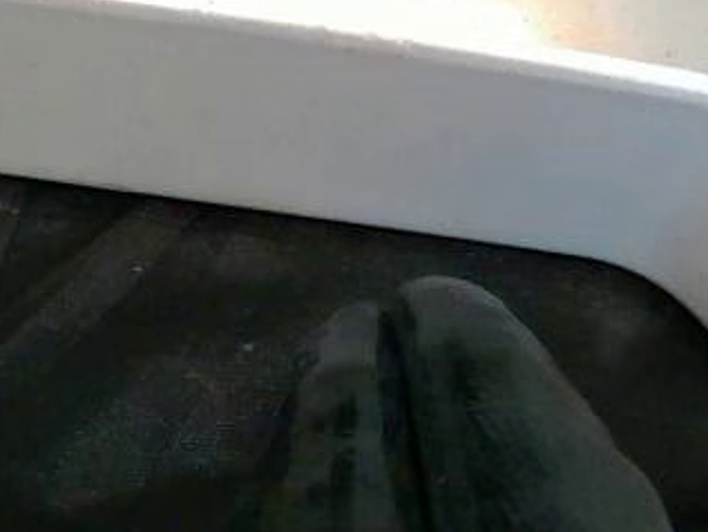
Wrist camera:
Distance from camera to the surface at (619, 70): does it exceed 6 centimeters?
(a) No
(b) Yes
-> b
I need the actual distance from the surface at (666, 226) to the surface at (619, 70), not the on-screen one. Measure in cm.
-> 3.2 centimeters.
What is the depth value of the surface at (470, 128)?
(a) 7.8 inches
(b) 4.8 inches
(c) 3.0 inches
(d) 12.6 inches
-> b
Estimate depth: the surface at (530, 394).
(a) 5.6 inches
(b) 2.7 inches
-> b
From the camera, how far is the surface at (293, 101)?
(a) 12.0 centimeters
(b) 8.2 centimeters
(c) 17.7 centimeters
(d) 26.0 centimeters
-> a
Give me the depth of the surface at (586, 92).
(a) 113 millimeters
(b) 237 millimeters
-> a
